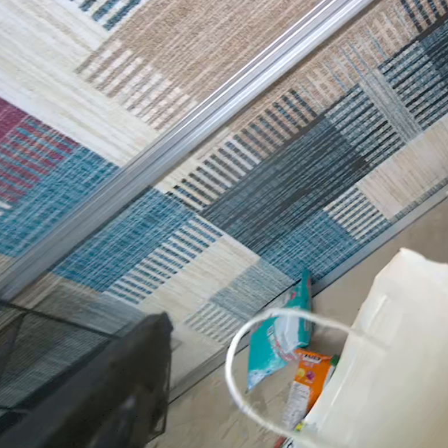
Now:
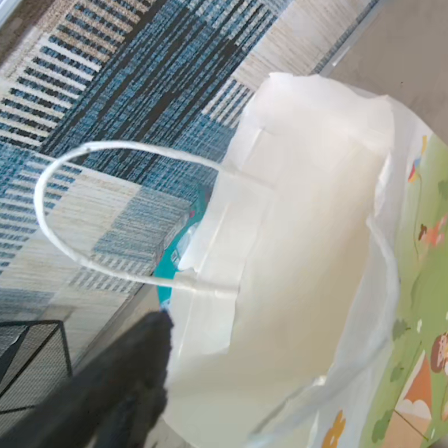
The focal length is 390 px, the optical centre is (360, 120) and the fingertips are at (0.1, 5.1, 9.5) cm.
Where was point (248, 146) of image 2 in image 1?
[374, 311]
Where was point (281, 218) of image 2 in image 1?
[388, 382]
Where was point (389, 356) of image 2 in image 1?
out of view
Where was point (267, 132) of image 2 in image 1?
[390, 297]
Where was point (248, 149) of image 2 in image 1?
[374, 313]
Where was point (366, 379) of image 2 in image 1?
out of view
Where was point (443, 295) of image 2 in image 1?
out of view
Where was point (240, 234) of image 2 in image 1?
[355, 396]
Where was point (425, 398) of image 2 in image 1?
out of view
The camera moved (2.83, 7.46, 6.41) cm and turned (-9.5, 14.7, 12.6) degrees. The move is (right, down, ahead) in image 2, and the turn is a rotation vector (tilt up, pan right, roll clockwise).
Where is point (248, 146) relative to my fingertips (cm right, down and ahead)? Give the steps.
In image 1: (374, 311)
Lens distortion: small, but non-square pixels can throw off triangulation
Depth ≈ 27.8 cm
Right of the camera = (x - centre x) × depth / focal length = (248 - 360) × 27.8 / 390 = -8.0 cm
Down from the camera = (y - centre y) × depth / focal length = (146 - 120) × 27.8 / 390 = 1.9 cm
Offset = (right, down, depth) - fingertips = (-8.0, 1.9, 27.8) - (0.1, 5.1, 9.5) = (-8.1, -3.2, 18.3) cm
Between the fingers? no
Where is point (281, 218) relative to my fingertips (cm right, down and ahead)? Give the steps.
In image 1: (388, 382)
Lens distortion: small, but non-square pixels can throw off triangulation
Depth ≈ 29.3 cm
Right of the camera ≈ -6.0 cm
Down from the camera ≈ 6.9 cm
Offset = (right, down, depth) - fingertips = (-6.0, 6.9, 29.3) - (0.1, 5.1, 9.5) = (-6.1, 1.8, 19.8) cm
Between the fingers? no
